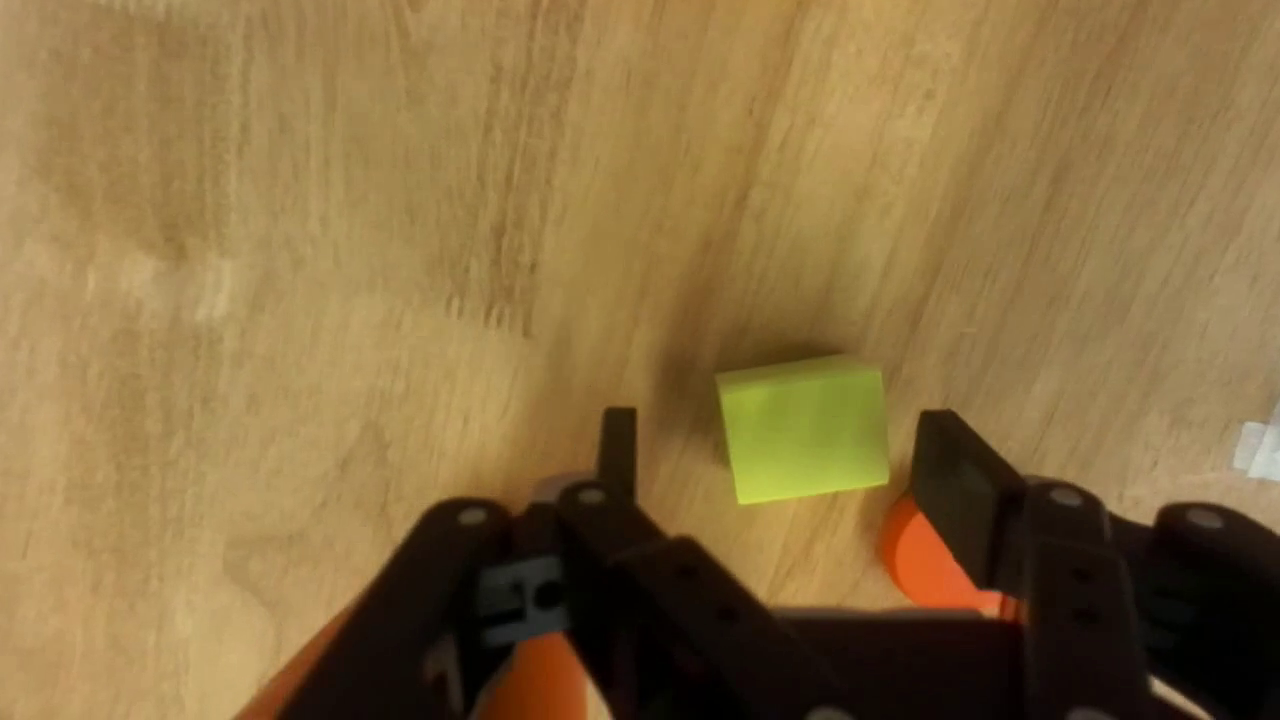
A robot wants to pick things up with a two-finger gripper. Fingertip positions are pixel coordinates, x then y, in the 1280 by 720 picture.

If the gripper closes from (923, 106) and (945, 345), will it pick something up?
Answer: No

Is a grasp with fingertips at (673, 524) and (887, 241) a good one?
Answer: Yes

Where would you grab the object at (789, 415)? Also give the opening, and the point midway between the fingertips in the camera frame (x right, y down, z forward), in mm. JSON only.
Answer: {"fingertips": [[782, 295], [807, 503]], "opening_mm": 54, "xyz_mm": [37, 10, 178]}

